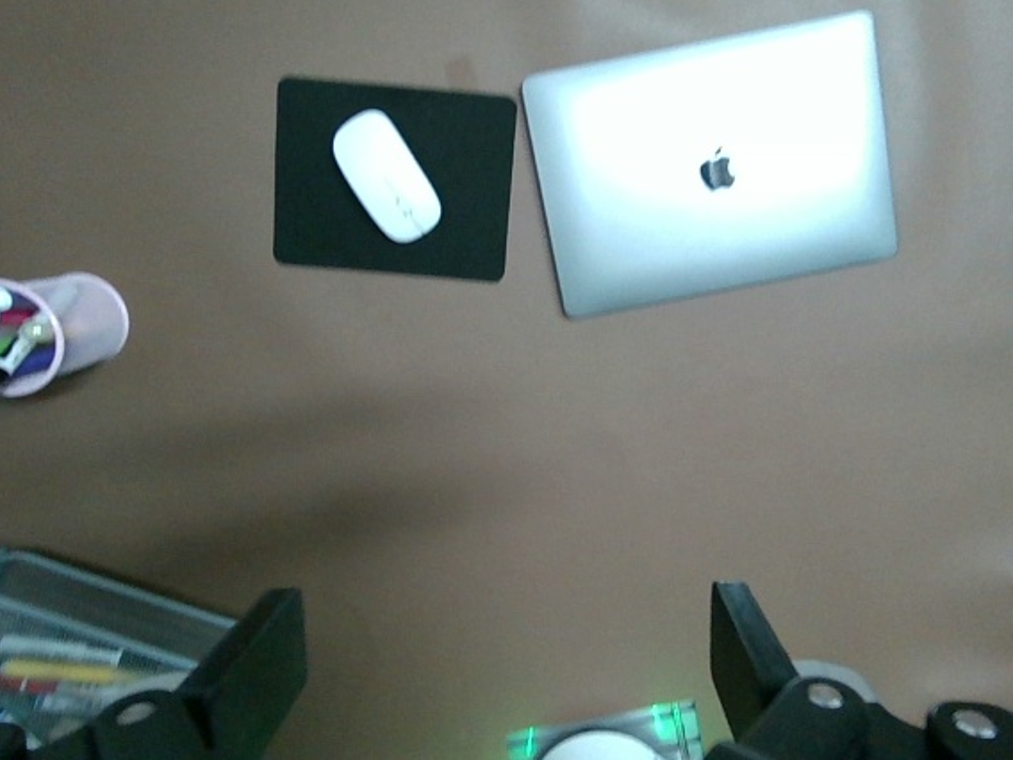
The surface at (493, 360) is 0.0 cm above the work surface.
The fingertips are 47.1 cm off the work surface.
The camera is 62.2 cm above the work surface.
